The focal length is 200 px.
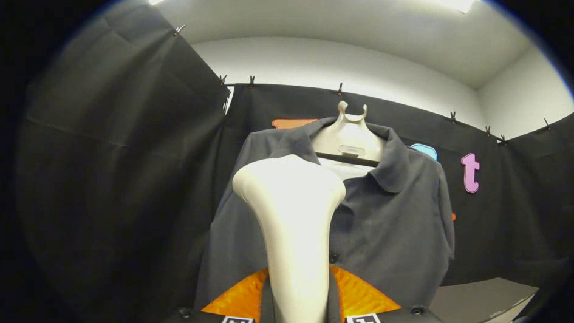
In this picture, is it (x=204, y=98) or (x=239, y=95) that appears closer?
(x=204, y=98)

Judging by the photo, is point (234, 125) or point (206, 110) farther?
point (234, 125)

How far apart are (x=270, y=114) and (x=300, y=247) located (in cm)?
123.8

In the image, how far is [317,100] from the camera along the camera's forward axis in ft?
4.09

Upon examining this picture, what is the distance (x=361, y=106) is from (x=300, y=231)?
1250 millimetres

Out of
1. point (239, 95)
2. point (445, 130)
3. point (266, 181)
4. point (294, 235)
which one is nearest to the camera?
point (294, 235)

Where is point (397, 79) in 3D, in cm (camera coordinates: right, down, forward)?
(121.0, -112.6, 183.3)

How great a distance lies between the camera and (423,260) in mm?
240

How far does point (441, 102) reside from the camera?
1.68 meters

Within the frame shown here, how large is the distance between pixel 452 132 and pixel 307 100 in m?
1.02

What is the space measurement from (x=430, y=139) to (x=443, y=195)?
0.94 metres

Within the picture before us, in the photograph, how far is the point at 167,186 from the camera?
0.76 m

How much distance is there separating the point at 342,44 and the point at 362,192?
8.693 ft

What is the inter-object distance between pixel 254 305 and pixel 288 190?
0.270 ft

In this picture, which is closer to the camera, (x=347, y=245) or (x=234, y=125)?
(x=347, y=245)

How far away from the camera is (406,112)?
1.12 metres

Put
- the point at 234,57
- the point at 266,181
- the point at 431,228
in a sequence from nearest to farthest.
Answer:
the point at 266,181 → the point at 431,228 → the point at 234,57

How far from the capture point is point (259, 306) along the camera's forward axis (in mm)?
74

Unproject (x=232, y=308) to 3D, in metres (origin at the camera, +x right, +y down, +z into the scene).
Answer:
(-0.030, 0.082, 0.071)

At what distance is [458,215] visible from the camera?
77.8 centimetres

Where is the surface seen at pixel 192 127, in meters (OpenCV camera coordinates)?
(-0.501, -0.220, 0.961)

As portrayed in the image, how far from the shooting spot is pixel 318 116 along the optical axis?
1196mm

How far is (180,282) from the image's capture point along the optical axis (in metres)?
0.74
